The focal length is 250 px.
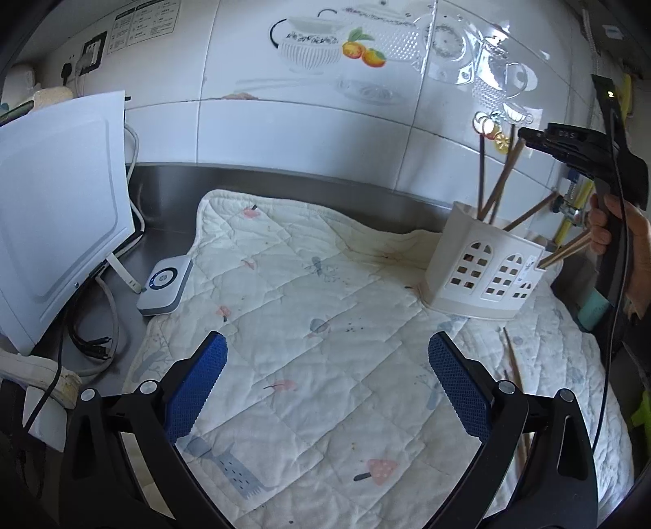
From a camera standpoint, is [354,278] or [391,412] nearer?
[391,412]

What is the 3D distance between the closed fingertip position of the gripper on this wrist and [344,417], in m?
0.117

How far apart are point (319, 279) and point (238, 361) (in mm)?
163

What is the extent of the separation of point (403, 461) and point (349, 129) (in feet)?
1.335

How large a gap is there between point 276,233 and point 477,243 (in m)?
0.287

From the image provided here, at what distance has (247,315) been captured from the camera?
266 mm

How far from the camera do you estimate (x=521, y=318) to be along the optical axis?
13.54 inches

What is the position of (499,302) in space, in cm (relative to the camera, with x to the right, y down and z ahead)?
(26.1, 6.1, 31.5)

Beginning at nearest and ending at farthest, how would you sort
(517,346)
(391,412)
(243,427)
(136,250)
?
(243,427) < (391,412) < (517,346) < (136,250)

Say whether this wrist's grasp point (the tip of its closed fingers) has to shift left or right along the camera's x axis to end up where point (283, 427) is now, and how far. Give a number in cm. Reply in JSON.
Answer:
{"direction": "left", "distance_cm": 3.6}

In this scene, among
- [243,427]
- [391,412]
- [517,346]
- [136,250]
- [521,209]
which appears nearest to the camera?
[243,427]

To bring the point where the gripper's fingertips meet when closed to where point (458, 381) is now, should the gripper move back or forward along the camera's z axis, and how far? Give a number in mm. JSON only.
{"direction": "back", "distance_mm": 53}

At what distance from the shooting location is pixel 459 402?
73 mm

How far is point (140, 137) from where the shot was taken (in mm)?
314

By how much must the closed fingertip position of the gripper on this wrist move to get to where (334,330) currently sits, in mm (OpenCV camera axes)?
(8, 40, 142)

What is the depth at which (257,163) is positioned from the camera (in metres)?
0.362

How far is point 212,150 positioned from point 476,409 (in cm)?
43.3

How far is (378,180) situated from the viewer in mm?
379

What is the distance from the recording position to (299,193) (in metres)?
0.367

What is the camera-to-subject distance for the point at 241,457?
0.462ft

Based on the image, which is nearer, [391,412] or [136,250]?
[391,412]

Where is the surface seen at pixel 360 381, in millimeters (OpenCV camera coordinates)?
(32, 115, 223)

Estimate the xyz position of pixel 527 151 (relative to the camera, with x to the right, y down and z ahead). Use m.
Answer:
(0.375, -0.209, 0.323)

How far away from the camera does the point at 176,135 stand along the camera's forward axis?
1.061ft

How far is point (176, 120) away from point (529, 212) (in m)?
0.537

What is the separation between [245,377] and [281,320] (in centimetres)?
8.2

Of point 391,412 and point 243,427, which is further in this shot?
point 391,412
